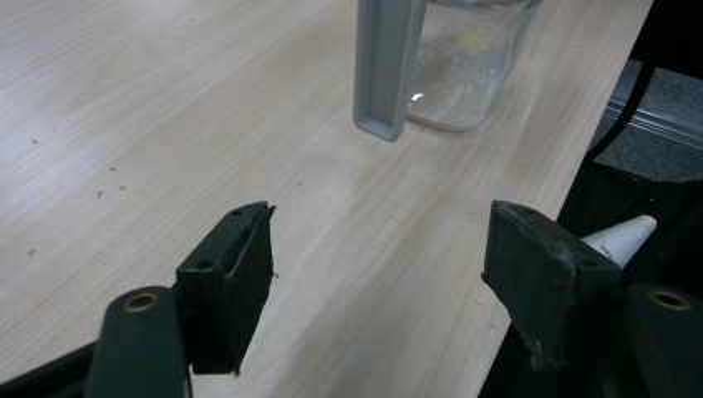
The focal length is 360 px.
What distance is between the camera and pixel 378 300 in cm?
13.9

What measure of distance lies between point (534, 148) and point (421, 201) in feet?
0.227

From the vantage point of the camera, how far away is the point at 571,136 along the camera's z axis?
18.7 centimetres

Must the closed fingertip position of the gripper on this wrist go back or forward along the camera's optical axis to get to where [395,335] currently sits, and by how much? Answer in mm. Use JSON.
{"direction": "forward", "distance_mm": 18}

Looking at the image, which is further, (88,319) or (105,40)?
(105,40)

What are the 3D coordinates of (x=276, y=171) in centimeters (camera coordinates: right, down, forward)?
(-3.7, -1.3, 17.5)

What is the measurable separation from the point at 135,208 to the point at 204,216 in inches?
1.31

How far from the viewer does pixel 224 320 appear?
0.065m

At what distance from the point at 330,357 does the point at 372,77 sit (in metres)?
0.105

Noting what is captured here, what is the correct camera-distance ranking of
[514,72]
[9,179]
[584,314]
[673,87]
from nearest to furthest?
[584,314] < [9,179] < [514,72] < [673,87]

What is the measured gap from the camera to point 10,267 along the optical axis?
0.147 meters

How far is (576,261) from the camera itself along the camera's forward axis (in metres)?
0.068

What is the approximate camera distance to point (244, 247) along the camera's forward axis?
7.6 centimetres

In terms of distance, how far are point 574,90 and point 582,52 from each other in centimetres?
4.1

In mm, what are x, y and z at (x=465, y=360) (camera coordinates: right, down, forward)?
(40, 57, 127)

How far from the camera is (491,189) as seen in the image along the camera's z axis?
16.8 centimetres

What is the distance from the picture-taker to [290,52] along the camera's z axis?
229 millimetres

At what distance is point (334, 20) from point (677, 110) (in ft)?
4.607

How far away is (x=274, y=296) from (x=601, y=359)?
0.107 meters

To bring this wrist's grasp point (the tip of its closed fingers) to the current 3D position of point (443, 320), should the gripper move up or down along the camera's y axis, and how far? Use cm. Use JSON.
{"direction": "down", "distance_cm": 3.8}

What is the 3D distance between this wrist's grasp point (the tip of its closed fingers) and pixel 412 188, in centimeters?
6.0

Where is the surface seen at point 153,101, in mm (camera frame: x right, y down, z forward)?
(-113, -55, 203)

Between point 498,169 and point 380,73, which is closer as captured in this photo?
point 380,73

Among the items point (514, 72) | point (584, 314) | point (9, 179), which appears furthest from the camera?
point (514, 72)

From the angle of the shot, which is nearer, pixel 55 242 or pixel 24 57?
pixel 55 242

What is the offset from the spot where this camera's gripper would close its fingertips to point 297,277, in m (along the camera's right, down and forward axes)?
(-0.031, 0.024, 0.031)

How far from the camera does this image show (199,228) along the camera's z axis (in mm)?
157
